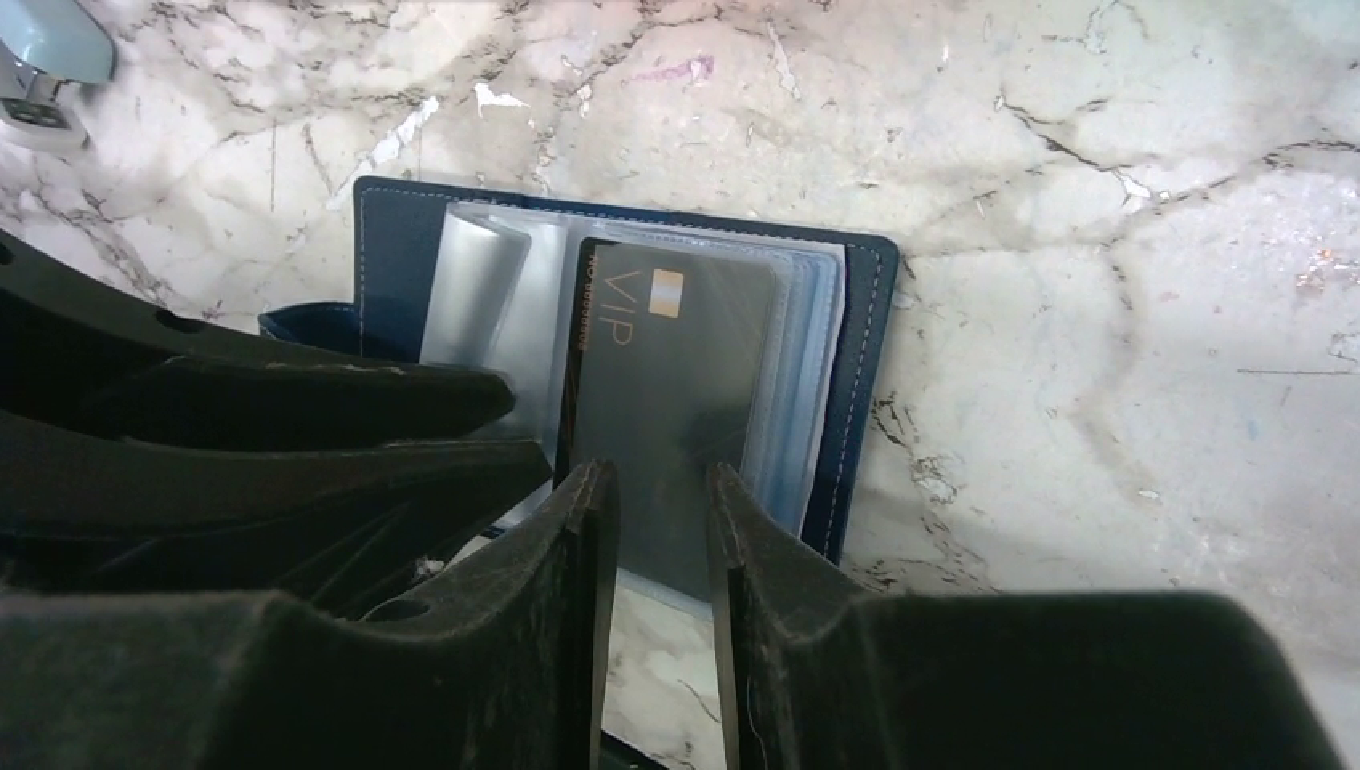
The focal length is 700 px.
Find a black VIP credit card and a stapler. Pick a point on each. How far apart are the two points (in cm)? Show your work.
Black VIP credit card: pixel (672, 305), depth ~ 18.0 cm
Stapler: pixel (53, 40), depth ~ 25.7 cm
Difference across the image ~ 25.5 cm
Depth difference = 25.7 - 18.0 = 7.7 cm
Straight-line distance = sqrt(difference across the image**2 + depth difference**2) = sqrt(25.5**2 + 7.7**2) = 26.6 cm
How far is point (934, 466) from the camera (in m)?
0.164
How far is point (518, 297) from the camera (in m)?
0.200
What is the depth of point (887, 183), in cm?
16.0
